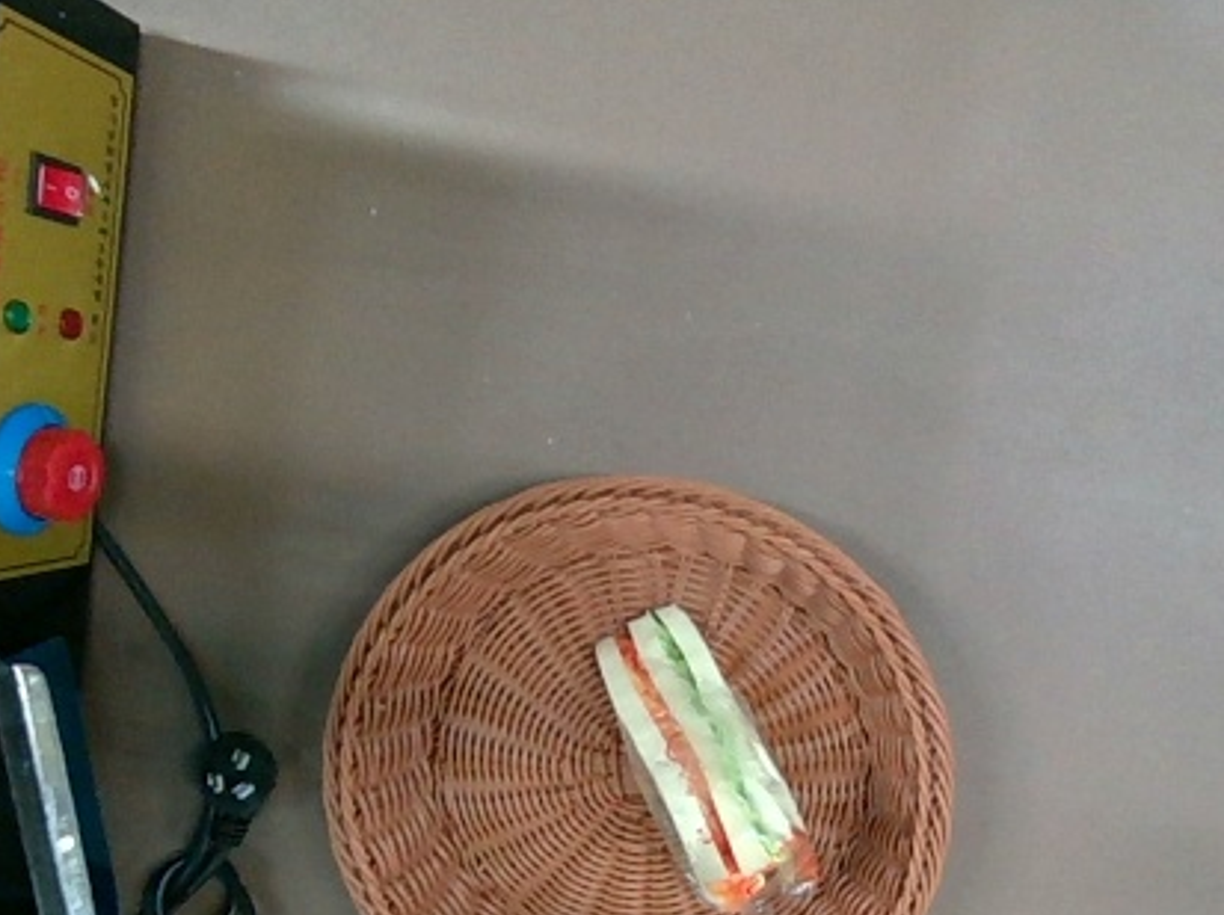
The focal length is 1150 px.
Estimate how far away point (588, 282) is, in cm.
55.2
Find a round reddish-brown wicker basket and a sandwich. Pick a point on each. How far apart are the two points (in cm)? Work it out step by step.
Round reddish-brown wicker basket: at (484, 774), depth ≈ 57.6 cm
Sandwich: at (706, 765), depth ≈ 48.6 cm
Offset in the image plane ≈ 11.9 cm
Depth offset = 57.6 - 48.6 = 9.0 cm
Straight-line distance = √(offset in the image plane² + depth offset²) = √(11.9² + 9.0²) = 14.9 cm
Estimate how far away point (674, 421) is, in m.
0.56
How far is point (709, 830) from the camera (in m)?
0.47
